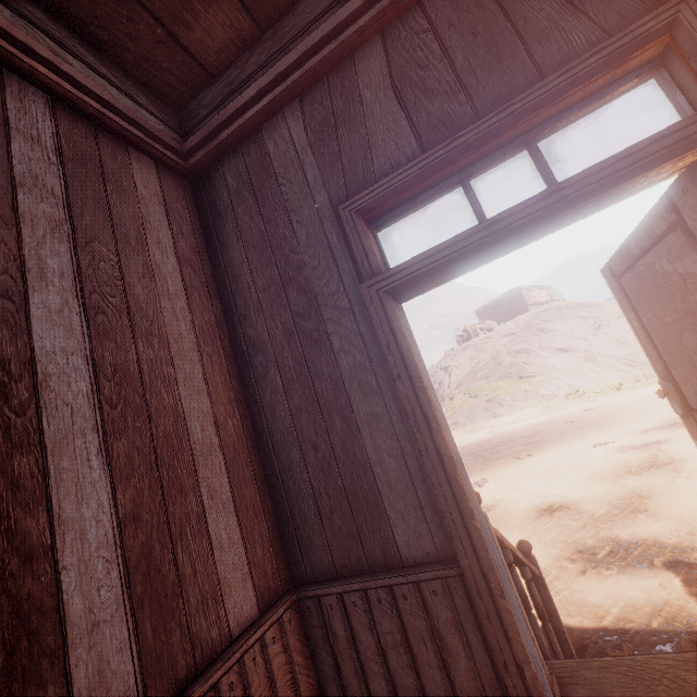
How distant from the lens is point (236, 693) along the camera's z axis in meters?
1.48

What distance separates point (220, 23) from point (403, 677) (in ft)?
13.0

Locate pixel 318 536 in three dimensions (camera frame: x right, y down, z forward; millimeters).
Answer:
(-171, 1072, 1988)

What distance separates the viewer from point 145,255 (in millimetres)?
2027

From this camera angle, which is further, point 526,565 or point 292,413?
point 526,565

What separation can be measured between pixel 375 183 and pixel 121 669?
2.42m

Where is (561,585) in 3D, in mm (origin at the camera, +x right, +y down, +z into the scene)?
(2604, 2897, 4262)

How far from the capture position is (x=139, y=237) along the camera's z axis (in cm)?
204

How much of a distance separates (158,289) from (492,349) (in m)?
35.8

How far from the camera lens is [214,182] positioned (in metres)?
2.58

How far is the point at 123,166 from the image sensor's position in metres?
2.15

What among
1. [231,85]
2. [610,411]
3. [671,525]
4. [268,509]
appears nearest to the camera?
[268,509]

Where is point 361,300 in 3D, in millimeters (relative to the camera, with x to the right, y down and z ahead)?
(72, -278, 2000)

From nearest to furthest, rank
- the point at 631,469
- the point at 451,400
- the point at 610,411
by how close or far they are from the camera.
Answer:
1. the point at 631,469
2. the point at 610,411
3. the point at 451,400

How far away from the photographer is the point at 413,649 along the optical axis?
66.4 inches

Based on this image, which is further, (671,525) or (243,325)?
(671,525)

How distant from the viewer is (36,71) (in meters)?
1.76

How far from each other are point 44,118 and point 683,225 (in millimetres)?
3280

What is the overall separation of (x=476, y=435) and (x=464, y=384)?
11327 mm

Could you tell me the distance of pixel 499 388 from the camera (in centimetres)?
2770

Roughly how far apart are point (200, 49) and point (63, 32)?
0.77 m

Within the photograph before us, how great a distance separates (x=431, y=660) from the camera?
1647 mm
